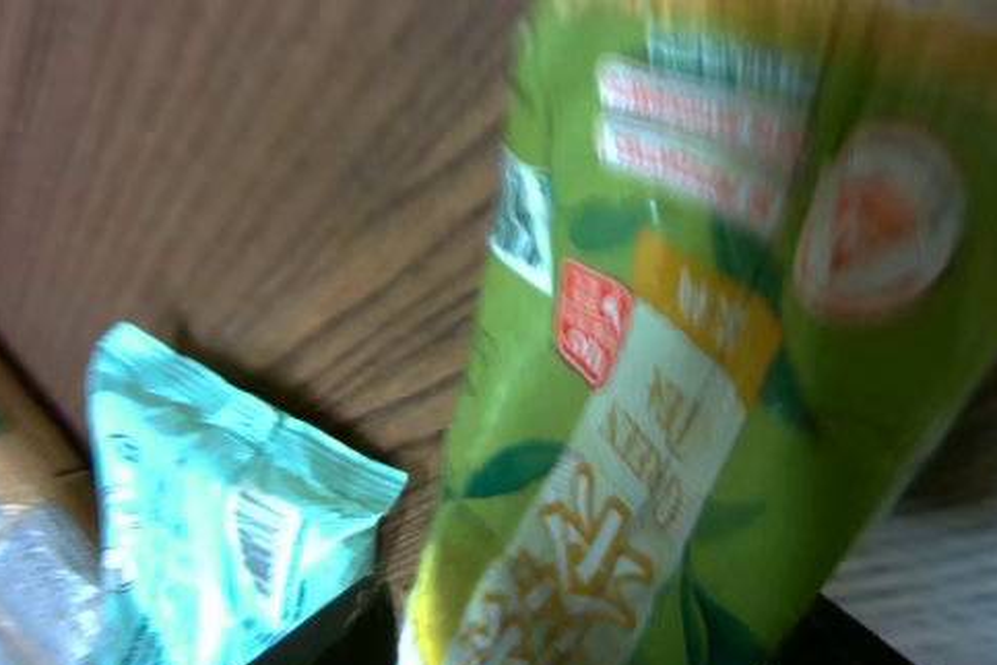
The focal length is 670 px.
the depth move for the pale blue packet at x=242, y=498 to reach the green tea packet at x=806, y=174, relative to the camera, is closer
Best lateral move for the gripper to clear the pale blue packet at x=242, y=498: right.
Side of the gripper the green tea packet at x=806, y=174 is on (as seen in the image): right
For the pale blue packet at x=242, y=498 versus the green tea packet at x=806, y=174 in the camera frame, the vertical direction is down.
